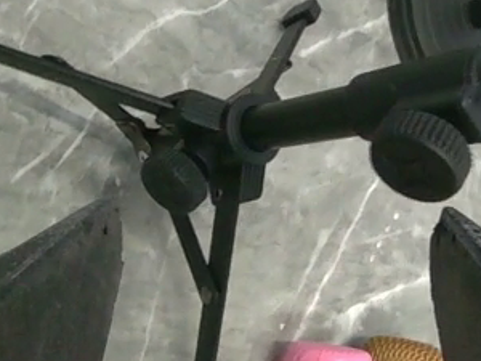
- Confirm or deny: the small knob @ (422, 154) is wider than 1.4 inches.
- no
- Distance from the small knob @ (422, 154) to the tripod stand @ (427, 106)?
- approximately 0.5 inches
- How much distance separates the camera from the small knob @ (422, 154)?
- approximately 5.7 inches
